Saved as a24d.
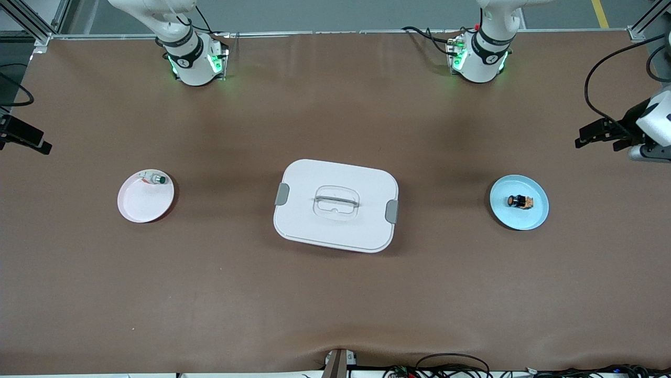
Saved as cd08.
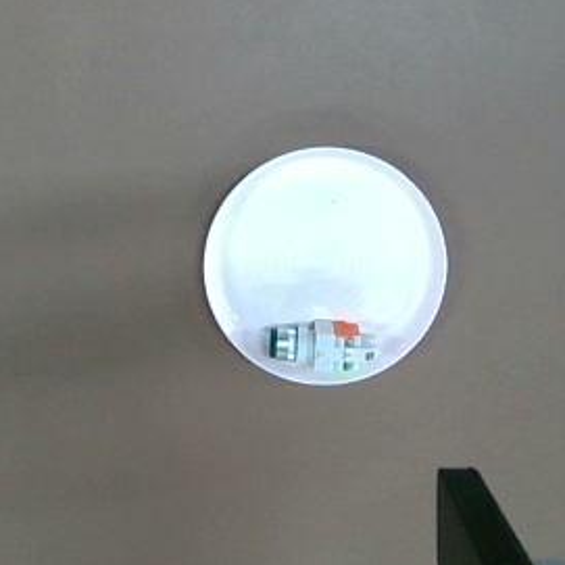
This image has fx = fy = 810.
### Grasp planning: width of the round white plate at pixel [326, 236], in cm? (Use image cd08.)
18.7 cm.

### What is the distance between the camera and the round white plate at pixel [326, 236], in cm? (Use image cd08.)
62.4 cm.

